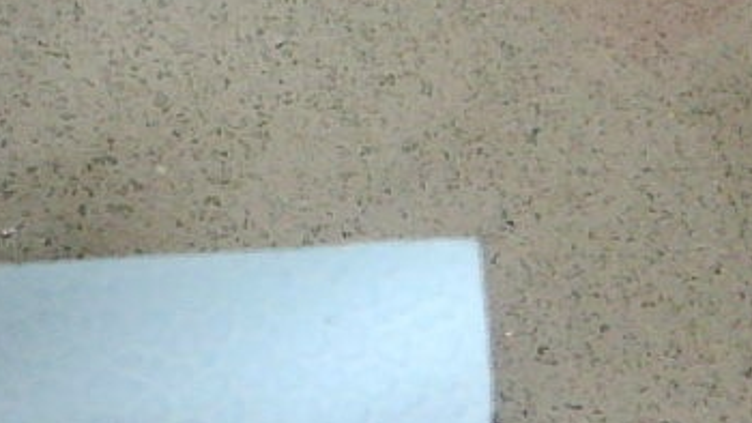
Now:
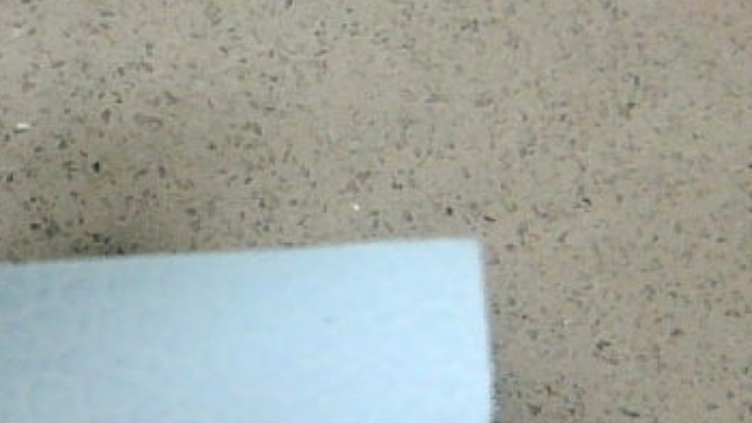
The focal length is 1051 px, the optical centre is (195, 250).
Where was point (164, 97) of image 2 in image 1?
[130, 185]
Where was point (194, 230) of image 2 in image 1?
hidden
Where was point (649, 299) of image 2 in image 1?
[576, 302]
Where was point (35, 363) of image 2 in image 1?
moved
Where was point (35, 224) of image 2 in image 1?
hidden
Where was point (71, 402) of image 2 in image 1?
moved
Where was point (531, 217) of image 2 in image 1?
hidden
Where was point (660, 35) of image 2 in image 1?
[552, 64]
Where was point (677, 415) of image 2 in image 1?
[615, 401]
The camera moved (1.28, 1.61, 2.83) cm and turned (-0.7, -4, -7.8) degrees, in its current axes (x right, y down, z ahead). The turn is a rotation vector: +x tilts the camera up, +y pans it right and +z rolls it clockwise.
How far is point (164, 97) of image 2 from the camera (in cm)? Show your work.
In image 1: (130, 185)
Lens distortion: small
Without the rotation = (130, 185) rotated by (0.7, 4, 7.8) degrees = (213, 169)
Shift in y = 169 - 97 = 72 px
Pixels from centre = 169 - 250 = -81 px
Depth = (focal length × move down - pixels from centre × move ahead) / shift = (1051 × 1.61 - (-81) × 2.83) / 72 = (1692.11 - (-229.23)) / 72 = 1921.34 / 72 = 26.7 cm
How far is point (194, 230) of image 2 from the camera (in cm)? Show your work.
In image 1: hidden, so can't triangulate
Depth by eye ≈ 25.5 cm
